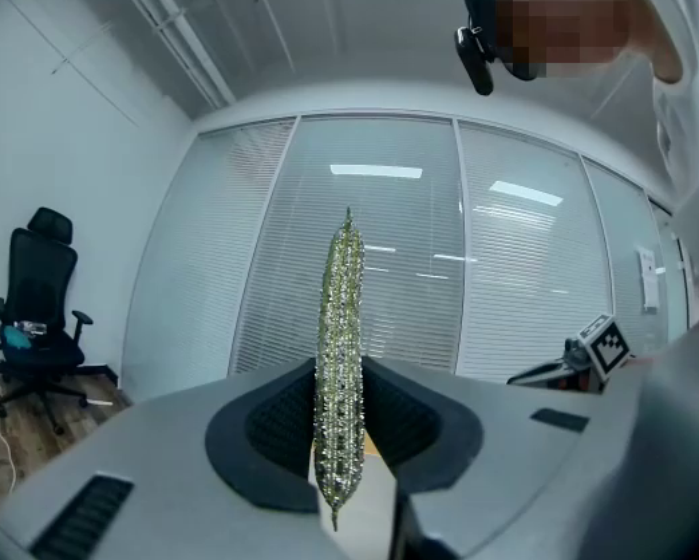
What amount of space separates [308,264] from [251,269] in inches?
13.09

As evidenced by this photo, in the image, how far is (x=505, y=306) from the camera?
2.841 feet

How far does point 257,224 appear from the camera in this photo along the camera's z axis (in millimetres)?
1076

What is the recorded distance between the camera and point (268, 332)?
0.971m

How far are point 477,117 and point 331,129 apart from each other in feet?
3.466

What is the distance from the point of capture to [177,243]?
1140mm

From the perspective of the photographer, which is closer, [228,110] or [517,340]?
[517,340]

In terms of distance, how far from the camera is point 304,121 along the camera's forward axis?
3.941ft

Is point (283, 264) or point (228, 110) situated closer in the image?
point (283, 264)

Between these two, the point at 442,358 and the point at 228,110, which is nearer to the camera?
the point at 442,358

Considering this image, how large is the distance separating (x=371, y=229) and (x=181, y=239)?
1.310 meters

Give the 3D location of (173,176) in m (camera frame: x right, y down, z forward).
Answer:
(-1.585, -0.903, 1.289)

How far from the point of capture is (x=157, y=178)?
1.178 metres

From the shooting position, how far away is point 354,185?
1061mm

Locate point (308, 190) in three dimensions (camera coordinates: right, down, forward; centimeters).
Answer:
(-23.6, -51.9, 108.6)

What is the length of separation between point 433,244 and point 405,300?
314 mm

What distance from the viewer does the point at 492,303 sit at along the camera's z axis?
2.876ft

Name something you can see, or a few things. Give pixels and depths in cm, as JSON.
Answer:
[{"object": "scrubber", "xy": [340, 347], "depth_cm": 8.4}]
